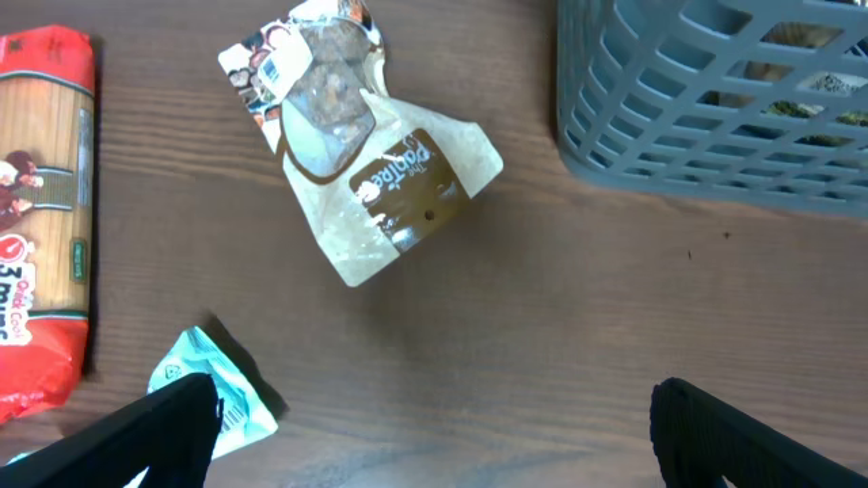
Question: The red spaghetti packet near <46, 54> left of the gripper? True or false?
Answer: True

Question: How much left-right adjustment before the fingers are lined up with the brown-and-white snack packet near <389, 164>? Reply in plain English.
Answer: The off-center distance of the brown-and-white snack packet near <389, 164> from the gripper centerline is 3.4 cm to the left.

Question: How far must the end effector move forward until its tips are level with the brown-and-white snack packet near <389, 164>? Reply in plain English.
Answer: The axial distance from the jaws to the brown-and-white snack packet near <389, 164> is 23.6 cm.

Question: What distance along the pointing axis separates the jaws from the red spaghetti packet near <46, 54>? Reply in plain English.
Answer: The approach-axis offset between the TCP and the red spaghetti packet near <46, 54> is 28.8 cm.

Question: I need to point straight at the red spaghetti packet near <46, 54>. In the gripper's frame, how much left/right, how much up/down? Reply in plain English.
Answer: In the gripper's own frame, pointing the fingers straight at the red spaghetti packet near <46, 54> calls for a shift of 29.5 cm to the left and 5.6 cm up.

